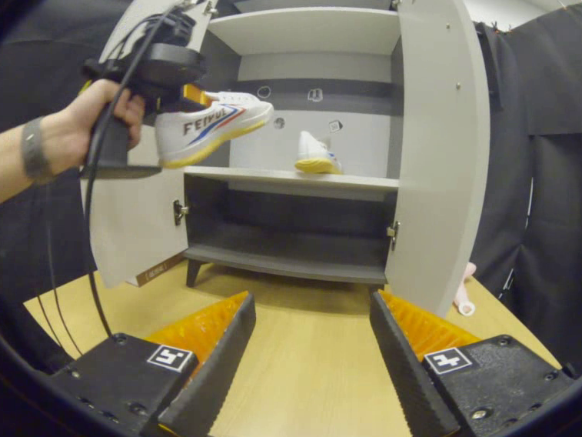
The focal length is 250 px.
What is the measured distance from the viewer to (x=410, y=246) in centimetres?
32.3

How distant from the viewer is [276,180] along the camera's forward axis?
500 mm

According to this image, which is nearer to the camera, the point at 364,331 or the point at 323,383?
the point at 323,383

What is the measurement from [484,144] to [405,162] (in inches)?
9.03

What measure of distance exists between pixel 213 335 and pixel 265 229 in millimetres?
629

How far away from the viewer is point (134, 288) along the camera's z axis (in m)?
0.508

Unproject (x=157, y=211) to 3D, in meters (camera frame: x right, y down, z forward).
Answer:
(-0.273, -0.012, 0.452)

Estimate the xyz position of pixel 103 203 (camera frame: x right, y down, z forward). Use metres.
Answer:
(-0.305, -0.020, 0.312)

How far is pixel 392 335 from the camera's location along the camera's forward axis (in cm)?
9.7

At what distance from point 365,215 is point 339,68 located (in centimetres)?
51.4

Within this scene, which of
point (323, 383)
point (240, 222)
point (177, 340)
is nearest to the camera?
point (177, 340)

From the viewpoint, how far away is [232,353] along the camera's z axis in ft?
0.332

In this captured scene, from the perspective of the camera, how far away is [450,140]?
0.202 metres

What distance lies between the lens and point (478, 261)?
2.779 feet

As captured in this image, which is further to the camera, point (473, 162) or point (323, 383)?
point (323, 383)

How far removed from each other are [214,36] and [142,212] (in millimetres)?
544

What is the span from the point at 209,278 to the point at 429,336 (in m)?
0.610

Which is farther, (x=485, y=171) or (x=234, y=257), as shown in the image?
(x=234, y=257)

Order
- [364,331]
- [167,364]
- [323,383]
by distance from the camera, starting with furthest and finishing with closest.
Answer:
1. [364,331]
2. [323,383]
3. [167,364]

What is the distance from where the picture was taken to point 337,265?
0.503 m

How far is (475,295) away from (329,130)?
0.702 meters

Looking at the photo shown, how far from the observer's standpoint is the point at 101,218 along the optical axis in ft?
1.022

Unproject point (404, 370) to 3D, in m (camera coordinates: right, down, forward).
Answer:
(0.044, 0.072, 0.074)
